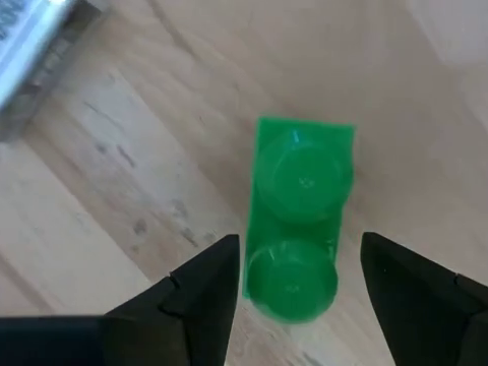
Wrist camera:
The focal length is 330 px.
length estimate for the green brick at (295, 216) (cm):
6.1
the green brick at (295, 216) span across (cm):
2.9
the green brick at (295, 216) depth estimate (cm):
9.5
